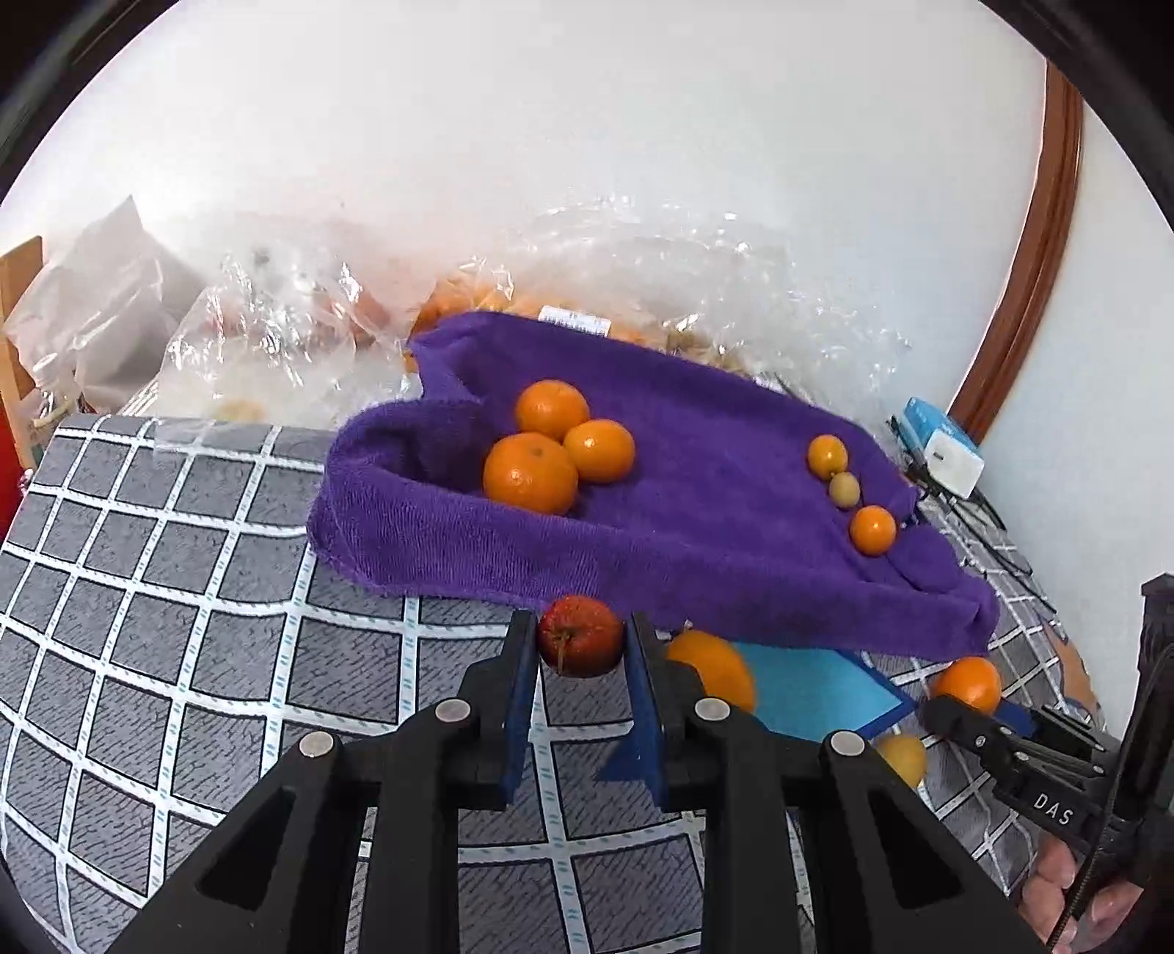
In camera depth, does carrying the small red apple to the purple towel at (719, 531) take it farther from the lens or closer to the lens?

Farther

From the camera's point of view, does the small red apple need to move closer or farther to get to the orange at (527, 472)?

Farther

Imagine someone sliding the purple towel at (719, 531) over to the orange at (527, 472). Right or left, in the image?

Left

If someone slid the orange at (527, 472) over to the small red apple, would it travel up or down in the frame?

Down

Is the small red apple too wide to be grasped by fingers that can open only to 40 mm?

No

